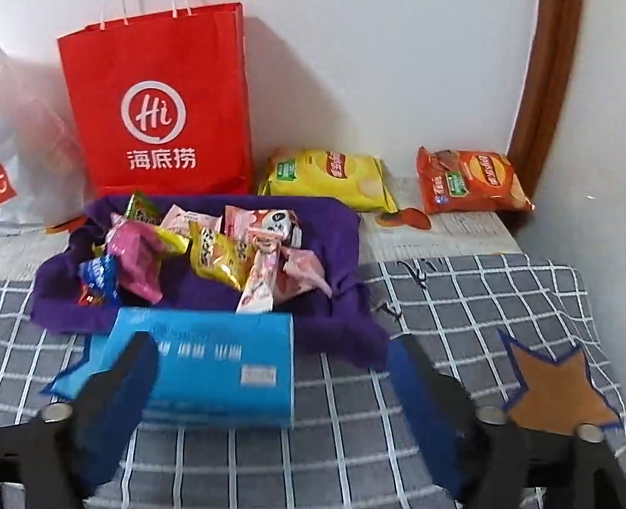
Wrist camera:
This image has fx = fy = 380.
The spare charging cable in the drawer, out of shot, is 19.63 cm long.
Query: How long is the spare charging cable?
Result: 19.63 cm
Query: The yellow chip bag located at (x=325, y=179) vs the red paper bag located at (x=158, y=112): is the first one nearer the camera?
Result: No
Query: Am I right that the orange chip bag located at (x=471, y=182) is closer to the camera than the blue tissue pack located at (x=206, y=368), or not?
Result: No
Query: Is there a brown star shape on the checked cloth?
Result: Yes, there's a brown star with a blue edge on the right side of the cloth.
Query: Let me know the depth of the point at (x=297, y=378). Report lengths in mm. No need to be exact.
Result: 323
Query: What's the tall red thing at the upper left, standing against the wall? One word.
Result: Bag
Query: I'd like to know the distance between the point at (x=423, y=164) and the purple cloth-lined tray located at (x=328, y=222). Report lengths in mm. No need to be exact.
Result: 211
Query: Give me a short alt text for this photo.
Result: Two gripper fingers reach over a checked cloth with snacks in a purple bin, a blue pack and a red bag by the wall.
